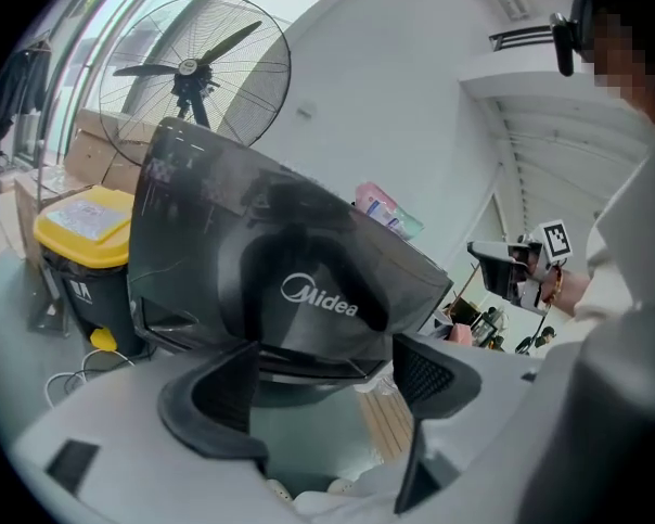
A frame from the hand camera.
[INFO] the spot at pixel [302, 124] depth: 73.5cm
[INFO] range to the spot at pixel [470, 291]: 184.9cm
[INFO] depth at the spot at pixel [281, 273]: 6.6cm
[INFO] the spot at pixel [283, 299]/the spot at pixel [352, 192] closer to camera: the spot at pixel [283, 299]
[INFO] nearer of the spot at pixel [205, 297] and the spot at pixel [434, 126]: the spot at pixel [205, 297]
[INFO] line length the spot at pixel [205, 297] to the spot at pixel [281, 273]: 3.5cm
[INFO] the spot at pixel [470, 291] to the spot at pixel [302, 124] straight line: 267.6cm
